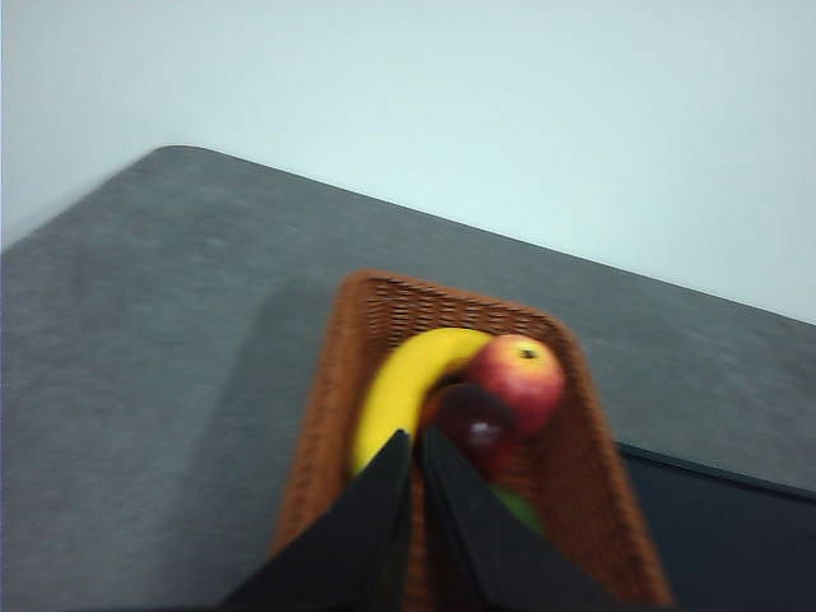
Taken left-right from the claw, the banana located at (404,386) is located 0.01 m left.
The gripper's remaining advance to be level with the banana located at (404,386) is 0.23 m.
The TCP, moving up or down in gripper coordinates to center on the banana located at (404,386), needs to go 0.11 m down.
